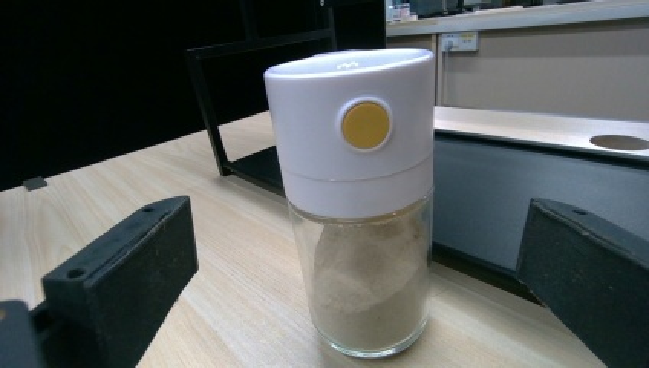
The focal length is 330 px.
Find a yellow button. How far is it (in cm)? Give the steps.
Position in the image: (366, 121)
Edge pixels: (342, 125), (389, 125)
Apparent size = 389 - 342 = 47 px
Real size ≈ 1.6 cm
Distance from the camera = focal length × real size / apparent size = 330 × 1.6 / 47 = 11.2 cm
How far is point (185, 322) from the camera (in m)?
0.207
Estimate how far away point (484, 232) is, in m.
0.244
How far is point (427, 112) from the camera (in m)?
0.123
